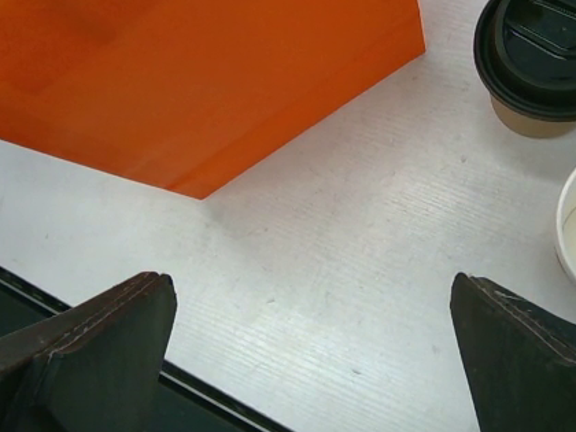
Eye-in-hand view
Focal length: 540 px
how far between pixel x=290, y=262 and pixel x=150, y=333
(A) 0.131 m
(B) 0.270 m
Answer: B
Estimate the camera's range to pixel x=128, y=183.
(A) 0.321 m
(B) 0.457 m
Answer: B
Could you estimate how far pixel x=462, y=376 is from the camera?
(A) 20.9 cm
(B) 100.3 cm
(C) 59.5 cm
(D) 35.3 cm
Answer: D
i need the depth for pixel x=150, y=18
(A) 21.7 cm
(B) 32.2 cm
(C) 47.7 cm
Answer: A
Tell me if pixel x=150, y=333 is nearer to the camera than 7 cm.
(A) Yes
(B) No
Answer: B
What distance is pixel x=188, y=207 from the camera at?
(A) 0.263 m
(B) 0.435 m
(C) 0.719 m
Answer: B
